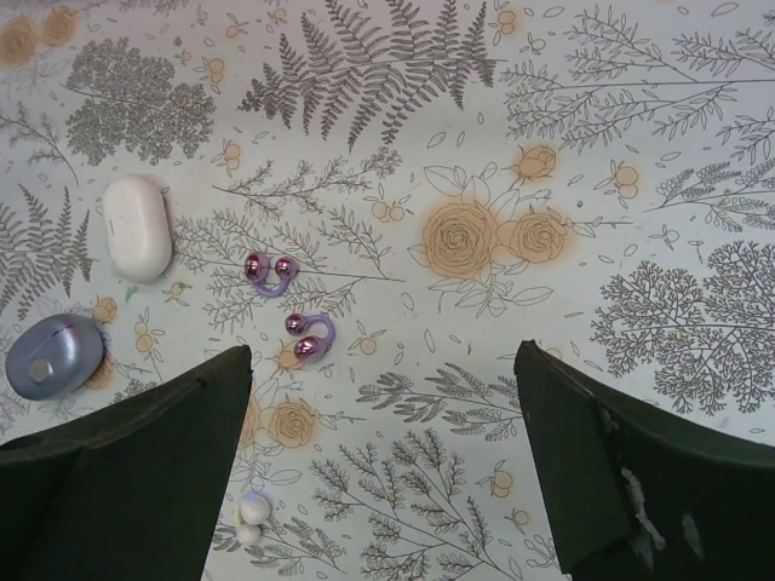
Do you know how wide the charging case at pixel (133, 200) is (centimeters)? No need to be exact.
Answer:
Just about 4 cm.
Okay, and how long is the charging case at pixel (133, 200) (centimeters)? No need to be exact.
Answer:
I make the charging case at pixel (133, 200) about 7 cm.
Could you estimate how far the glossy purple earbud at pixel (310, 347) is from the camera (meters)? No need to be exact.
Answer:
That's 0.26 m.
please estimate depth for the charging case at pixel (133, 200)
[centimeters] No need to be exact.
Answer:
Maybe 29 cm.
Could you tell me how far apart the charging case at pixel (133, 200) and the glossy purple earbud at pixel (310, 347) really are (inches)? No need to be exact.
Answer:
Around 6 in.
